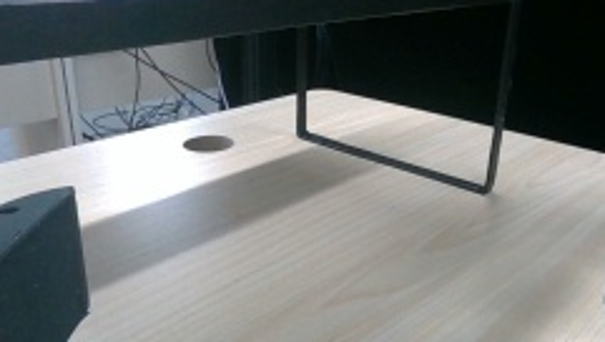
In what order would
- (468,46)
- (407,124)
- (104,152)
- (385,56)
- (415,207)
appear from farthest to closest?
(385,56) > (468,46) > (407,124) > (104,152) > (415,207)

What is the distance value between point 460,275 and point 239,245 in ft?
0.441

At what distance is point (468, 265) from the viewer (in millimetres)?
324

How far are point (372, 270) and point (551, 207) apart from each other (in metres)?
0.166

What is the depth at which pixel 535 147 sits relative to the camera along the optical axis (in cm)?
52.0

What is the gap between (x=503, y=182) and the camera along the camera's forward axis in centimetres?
44.2

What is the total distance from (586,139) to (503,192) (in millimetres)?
822

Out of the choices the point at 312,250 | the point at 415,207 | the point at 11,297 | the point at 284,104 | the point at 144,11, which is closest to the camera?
the point at 11,297

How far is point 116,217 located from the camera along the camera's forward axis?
377 mm

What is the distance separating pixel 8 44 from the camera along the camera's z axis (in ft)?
0.479

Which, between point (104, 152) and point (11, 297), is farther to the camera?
point (104, 152)

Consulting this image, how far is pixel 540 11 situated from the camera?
1.122 metres

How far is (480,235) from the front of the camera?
1.176 ft

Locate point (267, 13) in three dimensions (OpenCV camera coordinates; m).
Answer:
(-0.014, -0.061, 0.212)

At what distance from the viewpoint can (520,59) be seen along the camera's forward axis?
1.176 m

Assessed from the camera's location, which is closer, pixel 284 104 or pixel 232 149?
pixel 232 149

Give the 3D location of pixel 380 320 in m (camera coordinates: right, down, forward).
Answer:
(0.039, 0.075, 0.276)

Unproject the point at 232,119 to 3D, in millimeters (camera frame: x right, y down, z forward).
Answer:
(-78, -57, 602)

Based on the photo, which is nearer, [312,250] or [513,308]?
[513,308]

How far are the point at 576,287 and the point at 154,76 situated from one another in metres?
1.723

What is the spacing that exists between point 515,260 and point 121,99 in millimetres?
1653

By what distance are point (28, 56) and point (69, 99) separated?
1.615 meters

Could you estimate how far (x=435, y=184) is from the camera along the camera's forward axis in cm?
43.7
